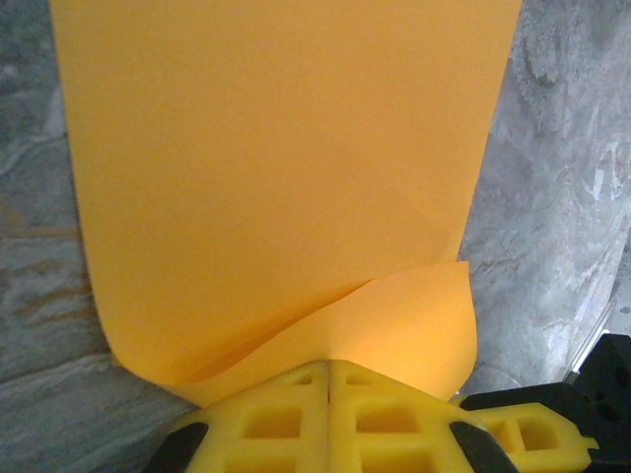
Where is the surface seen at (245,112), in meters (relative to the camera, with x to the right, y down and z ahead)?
(-0.012, -0.020, 0.062)

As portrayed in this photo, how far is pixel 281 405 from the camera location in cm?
7.0

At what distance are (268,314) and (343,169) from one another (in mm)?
33

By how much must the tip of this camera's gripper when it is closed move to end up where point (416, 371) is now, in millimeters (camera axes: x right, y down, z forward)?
(29, 7, 29)

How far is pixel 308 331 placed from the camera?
0.278 ft

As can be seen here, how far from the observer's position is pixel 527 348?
9.48 inches

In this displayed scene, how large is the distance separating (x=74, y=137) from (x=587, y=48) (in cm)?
20.8

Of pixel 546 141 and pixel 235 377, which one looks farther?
pixel 546 141

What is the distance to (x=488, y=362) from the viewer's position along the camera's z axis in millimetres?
188

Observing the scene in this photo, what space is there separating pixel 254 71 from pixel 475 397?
132 millimetres

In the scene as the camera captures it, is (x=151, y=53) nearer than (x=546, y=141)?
Yes

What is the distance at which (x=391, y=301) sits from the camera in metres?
0.10

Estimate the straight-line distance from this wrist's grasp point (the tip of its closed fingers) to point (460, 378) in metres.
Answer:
0.08

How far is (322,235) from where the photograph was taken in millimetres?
82

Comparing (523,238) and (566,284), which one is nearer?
(523,238)

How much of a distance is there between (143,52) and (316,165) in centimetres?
3.6

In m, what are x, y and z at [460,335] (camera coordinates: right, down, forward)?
(0.051, 0.036, 0.139)

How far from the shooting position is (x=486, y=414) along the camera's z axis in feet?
0.43

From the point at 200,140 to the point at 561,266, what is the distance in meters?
0.26

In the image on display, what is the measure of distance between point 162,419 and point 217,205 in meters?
0.04

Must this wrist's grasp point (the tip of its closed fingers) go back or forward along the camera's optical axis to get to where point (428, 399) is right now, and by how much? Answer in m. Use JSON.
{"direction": "back", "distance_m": 0.023}

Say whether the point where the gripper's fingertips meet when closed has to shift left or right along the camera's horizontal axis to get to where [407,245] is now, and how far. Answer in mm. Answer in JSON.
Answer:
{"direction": "right", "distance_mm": 22}

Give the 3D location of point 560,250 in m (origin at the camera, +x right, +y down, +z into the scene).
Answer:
(0.146, 0.008, 0.233)

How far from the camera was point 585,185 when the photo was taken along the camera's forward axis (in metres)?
0.24

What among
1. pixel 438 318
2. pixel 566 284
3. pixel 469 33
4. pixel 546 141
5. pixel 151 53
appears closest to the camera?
pixel 151 53

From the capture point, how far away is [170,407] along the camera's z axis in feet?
0.22

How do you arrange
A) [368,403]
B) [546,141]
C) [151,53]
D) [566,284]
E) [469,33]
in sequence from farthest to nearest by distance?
[566,284] > [546,141] > [469,33] > [368,403] > [151,53]
